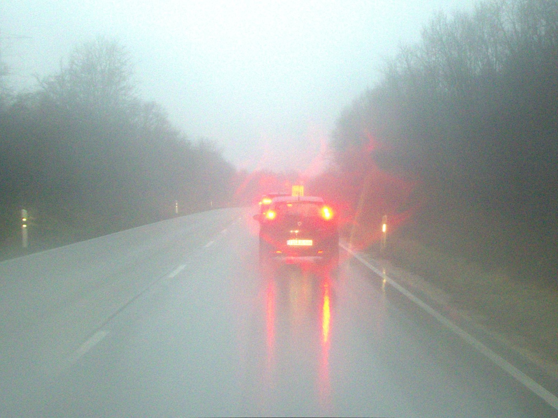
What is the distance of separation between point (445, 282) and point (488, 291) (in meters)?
2.71

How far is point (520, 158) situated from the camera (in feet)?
111

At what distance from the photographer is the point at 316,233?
2385cm

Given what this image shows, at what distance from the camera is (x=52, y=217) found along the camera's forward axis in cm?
3105

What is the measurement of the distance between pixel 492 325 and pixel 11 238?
18510mm

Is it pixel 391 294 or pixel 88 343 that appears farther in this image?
pixel 391 294

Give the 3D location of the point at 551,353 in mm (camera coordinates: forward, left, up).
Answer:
(11779, -2689, -1419)

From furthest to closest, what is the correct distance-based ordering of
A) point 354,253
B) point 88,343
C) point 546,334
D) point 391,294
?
1. point 391,294
2. point 354,253
3. point 546,334
4. point 88,343

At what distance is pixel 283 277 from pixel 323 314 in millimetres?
1076

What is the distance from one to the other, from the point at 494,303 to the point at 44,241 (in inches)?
682

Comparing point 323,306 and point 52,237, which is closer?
point 323,306

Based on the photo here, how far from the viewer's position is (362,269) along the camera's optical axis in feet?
77.9

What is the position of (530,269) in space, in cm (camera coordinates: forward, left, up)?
(3335, -704, -167)

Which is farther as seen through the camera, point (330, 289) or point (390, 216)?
point (390, 216)

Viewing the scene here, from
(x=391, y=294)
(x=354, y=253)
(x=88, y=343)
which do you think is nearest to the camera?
(x=88, y=343)

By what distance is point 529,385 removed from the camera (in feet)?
32.3

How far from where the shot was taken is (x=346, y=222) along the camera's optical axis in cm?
2387

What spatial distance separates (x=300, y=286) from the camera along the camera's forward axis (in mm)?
23828

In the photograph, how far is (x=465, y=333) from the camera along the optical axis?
1312cm

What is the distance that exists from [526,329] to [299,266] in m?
10.3

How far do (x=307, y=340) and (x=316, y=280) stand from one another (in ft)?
3.90

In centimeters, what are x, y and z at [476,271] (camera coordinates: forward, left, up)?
(2229, -369, -116)

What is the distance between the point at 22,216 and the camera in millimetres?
30825
